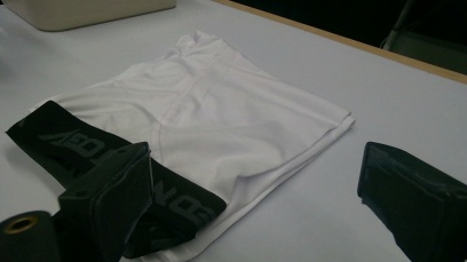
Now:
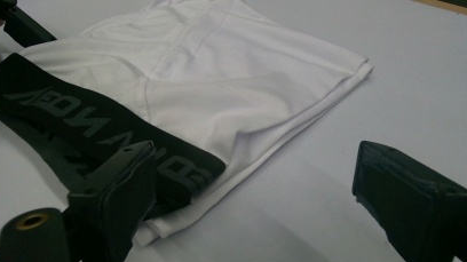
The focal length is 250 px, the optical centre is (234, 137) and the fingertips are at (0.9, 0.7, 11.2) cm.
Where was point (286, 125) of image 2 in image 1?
[279, 170]
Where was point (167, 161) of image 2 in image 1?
[177, 200]
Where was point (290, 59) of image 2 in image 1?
[283, 110]
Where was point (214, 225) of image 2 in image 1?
[215, 258]
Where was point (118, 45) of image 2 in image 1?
[136, 93]
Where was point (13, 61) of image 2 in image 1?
[48, 106]
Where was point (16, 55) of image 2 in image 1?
[51, 102]
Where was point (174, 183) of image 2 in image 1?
[183, 219]
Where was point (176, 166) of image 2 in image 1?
[185, 204]
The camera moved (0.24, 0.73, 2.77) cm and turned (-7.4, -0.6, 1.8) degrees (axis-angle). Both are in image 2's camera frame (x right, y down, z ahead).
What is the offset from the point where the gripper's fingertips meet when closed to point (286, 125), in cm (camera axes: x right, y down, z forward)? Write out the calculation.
Match in image 1: (279, 170)
Lens distortion: small
Corrected for the turn = (279, 170) rotated by (7.4, 0.6, -1.8) degrees = (282, 136)
Disparity in y = 136 - 125 = 11 px
Pixels from centre = 136 - 137 = -1 px
Depth = (focal length · move down - pixels from centre · move ahead) / disparity = (250 · 0.73 - (-1) · 2.77) / 11 = (182.5 - (-2.77)) / 11 = 185.27 / 11 = 16.8 cm
Right of the camera = (x - centre x) · depth / focal length = (286 - 234) · 16.8 / 250 = 3.5 cm
Down from the camera = (y - centre y) · depth / focal length = (125 - 137) · 16.8 / 250 = -0.8 cm
Offset = (right, down, depth) - fingertips = (3.5, -0.8, 16.8) - (0.9, 0.7, 11.2) = (2.6, -1.5, 5.6) cm
Would the fingertips close on that exact spot? no
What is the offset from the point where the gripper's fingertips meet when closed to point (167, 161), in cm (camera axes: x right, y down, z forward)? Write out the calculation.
Match in image 1: (177, 200)
Lens distortion: small
Corrected for the turn = (177, 200) rotated by (7.4, 0.6, -1.8) degrees = (183, 168)
Disparity in x = 183 - 167 = 16 px
Pixels from centre = 183 - 234 = -51 px
Depth = (focal length · move right - pixels from centre · move ahead) / disparity = (250 · 0.24 - (-51) · 2.77) / 16 = (60 - (-141.27)) / 16 = 201.27 / 16 = 12.6 cm
Right of the camera = (x - centre x) · depth / focal length = (167 - 234) · 12.6 / 250 = -3.4 cm
Down from the camera = (y - centre y) · depth / focal length = (161 - 137) · 12.6 / 250 = 1.2 cm
Offset = (right, down, depth) - fingertips = (-3.4, 1.2, 12.6) - (0.9, 0.7, 11.2) = (-4.3, 0.5, 1.4) cm
Would the fingertips close on that exact spot? maybe
